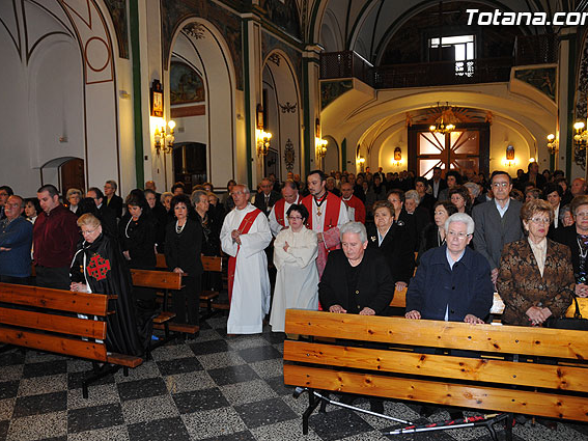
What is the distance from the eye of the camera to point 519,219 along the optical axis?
495 centimetres

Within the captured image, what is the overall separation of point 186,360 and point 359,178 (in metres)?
10.3

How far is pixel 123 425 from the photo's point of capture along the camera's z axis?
370 cm

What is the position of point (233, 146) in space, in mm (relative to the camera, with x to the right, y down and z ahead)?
(-1531, -1873, 13077)

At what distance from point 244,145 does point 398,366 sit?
10571mm

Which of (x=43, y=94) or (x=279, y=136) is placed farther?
(x=279, y=136)

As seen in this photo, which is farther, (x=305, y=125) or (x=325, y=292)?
(x=305, y=125)

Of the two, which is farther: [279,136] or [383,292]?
[279,136]

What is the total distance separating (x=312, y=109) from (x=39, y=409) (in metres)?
14.8

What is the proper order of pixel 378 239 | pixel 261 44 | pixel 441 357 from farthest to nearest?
pixel 261 44, pixel 378 239, pixel 441 357

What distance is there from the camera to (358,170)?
23491 mm

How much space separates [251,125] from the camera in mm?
13491

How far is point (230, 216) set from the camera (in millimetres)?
5996

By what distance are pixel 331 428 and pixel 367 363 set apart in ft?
1.85

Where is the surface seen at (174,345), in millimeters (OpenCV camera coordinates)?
(-1257, 1311, 5405)

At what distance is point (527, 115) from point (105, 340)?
20238mm

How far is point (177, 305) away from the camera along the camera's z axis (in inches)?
228

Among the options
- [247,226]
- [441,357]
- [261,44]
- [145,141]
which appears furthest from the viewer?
[261,44]

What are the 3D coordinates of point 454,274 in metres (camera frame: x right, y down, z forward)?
(1.12, 0.38, 3.62)

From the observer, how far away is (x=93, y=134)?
994 cm

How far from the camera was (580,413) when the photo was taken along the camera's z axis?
3157mm

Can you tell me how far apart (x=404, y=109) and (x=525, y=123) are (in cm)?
494

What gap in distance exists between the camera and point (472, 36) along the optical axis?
75.4ft
